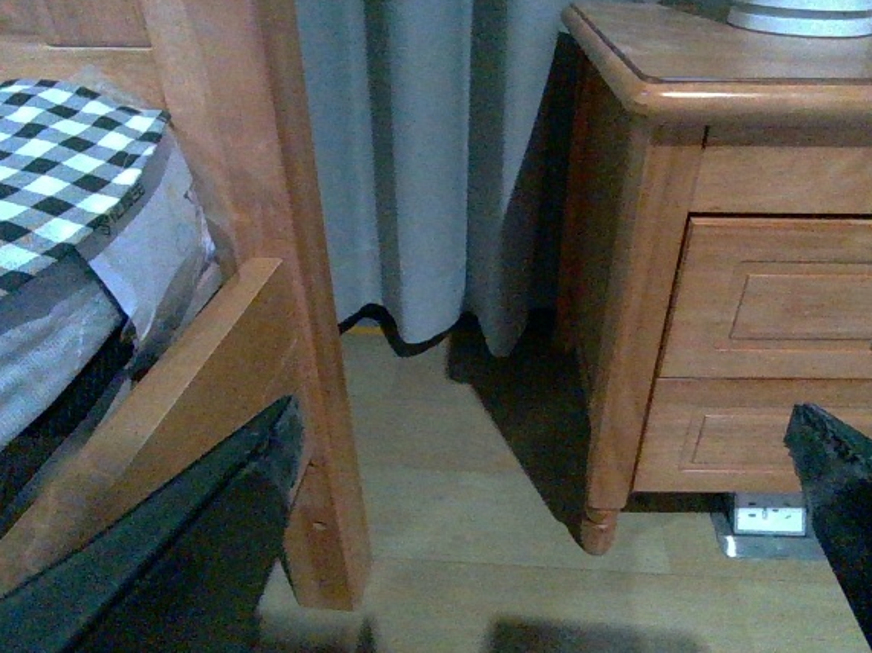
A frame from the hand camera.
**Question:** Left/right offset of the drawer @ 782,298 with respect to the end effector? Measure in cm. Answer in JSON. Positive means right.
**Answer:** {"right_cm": 20.7}

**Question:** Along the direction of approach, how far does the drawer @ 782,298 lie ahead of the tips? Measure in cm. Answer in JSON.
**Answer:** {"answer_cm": 30.5}

